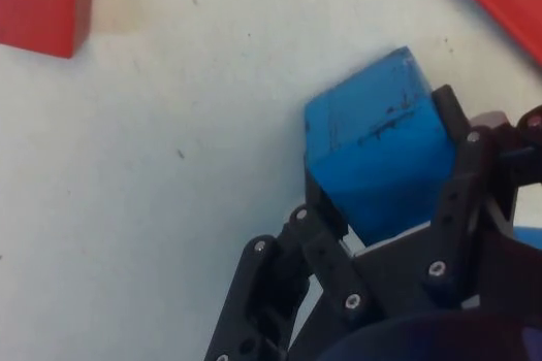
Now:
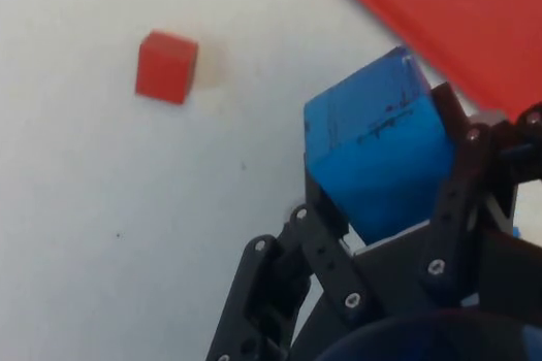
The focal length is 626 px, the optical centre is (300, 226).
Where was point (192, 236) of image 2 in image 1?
[106, 252]
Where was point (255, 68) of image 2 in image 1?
[189, 2]
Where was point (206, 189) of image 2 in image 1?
[123, 186]
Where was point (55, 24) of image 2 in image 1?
out of view
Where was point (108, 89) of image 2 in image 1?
out of view
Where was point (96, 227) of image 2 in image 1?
out of view
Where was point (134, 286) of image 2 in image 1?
[27, 321]
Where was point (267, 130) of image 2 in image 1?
[211, 99]
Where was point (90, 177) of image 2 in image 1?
out of view
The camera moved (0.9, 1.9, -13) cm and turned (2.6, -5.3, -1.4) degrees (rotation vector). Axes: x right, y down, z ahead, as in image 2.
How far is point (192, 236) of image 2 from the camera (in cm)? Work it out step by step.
In image 1: (106, 252)
Lens distortion: small
Without the rotation = (106, 252) rotated by (-2.6, 5.3, 1.4) degrees = (167, 276)
Shift in y = 276 - 236 = 40 px
Pixels from centre = 276 - 226 = 50 px
Depth = (focal length × move down - pixels from centre × move ahead) / shift = (626 × 1.9 - 50 × (-13)) / 40 = (1189.4 - (-650)) / 40 = 1839.4 / 40 = 46.0 cm
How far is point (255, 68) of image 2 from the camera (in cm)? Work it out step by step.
In image 1: (189, 2)
Lens distortion: small
Without the rotation = (189, 2) rotated by (-2.6, 5.3, 1.4) degrees = (254, 34)
Shift in y = 34 - 68 = -34 px
Pixels from centre = 34 - 226 = -192 px
Depth = (focal length × move down - pixels from centre × move ahead) / shift = (626 × 1.9 - (-192) × (-13)) / (-34) = (1189.4 - 2496) / (-34) = -1306.6 / (-34) = 38.4 cm
